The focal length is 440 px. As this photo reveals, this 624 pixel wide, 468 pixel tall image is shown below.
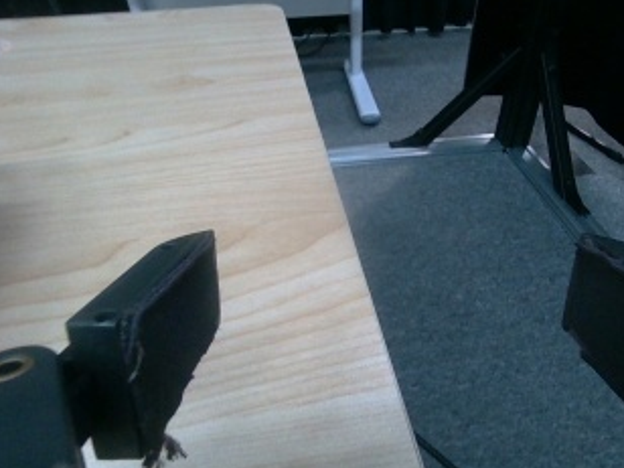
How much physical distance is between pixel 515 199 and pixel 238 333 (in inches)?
45.22

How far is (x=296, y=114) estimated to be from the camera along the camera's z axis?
26.8 centimetres

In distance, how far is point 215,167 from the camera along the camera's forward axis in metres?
0.228

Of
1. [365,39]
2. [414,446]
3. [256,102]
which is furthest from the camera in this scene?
[365,39]

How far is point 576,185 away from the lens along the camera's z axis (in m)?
1.169

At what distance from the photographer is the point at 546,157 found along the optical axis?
4.122 feet

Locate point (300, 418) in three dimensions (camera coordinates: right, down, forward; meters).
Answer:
(-0.003, 0.053, 0.127)

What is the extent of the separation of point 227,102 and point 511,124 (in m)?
1.195

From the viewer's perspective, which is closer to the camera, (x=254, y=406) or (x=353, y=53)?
(x=254, y=406)

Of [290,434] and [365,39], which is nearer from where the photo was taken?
[290,434]

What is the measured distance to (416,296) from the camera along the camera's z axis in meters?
0.922

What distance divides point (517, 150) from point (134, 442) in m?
1.401

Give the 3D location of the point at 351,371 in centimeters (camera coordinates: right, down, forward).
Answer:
(1.3, 4.3, 13.7)

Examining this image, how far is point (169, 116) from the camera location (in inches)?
10.78

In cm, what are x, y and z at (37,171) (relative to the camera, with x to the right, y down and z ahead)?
(-13.9, -3.2, 23.4)

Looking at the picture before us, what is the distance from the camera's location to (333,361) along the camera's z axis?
0.459ft

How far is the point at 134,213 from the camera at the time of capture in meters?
0.203

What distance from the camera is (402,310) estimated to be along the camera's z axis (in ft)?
2.946

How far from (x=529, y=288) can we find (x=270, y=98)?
2.716 feet

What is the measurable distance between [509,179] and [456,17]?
1271 mm

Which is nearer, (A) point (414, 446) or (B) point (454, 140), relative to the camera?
(A) point (414, 446)

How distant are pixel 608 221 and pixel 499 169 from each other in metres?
0.322

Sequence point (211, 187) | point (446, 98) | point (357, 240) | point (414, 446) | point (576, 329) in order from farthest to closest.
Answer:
point (446, 98) > point (357, 240) > point (211, 187) > point (414, 446) > point (576, 329)
